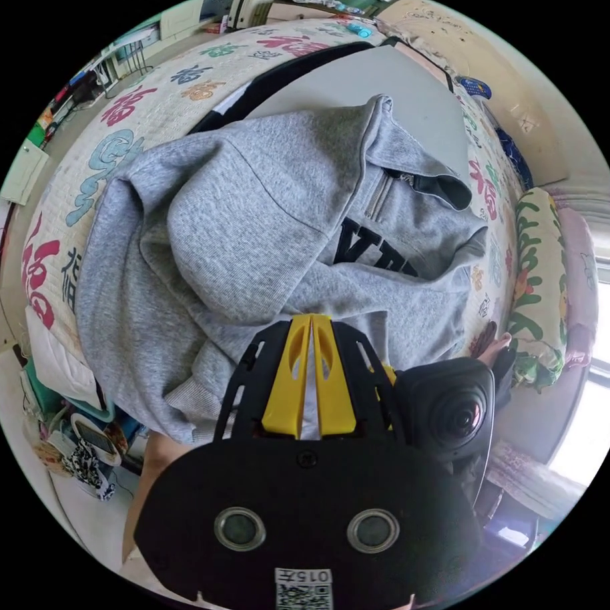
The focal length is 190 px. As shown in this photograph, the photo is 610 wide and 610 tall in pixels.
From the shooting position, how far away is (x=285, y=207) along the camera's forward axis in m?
0.221

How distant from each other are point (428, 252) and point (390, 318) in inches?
6.41

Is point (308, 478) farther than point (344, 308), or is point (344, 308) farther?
point (344, 308)

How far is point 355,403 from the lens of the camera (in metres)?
0.066

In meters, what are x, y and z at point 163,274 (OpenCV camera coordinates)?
(-0.181, -0.040, 0.199)

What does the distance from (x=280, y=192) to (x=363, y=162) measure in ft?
0.431

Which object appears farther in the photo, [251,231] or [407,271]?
[407,271]

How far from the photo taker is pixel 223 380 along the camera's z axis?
0.221 meters

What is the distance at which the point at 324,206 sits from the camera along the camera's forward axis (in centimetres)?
24.9

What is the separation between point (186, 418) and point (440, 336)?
52.6 centimetres

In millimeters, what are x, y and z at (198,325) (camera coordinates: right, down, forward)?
(-142, 26, 225)

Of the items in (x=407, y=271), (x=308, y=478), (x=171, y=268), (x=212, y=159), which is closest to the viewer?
(x=308, y=478)

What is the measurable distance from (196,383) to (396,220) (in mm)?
410

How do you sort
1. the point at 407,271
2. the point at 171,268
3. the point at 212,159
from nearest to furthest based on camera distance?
1. the point at 212,159
2. the point at 171,268
3. the point at 407,271

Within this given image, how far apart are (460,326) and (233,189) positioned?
0.537 metres

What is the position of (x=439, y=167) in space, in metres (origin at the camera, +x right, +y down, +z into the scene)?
(0.258, -0.271, 0.247)

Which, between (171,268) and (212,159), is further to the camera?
(171,268)

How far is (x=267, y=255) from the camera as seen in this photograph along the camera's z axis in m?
0.199

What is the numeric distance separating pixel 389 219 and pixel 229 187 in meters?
0.257

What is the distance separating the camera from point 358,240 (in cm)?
27.0

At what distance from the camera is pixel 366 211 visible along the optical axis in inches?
10.90

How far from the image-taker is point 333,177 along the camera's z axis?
0.249 meters

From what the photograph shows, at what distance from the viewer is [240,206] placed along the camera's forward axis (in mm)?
178
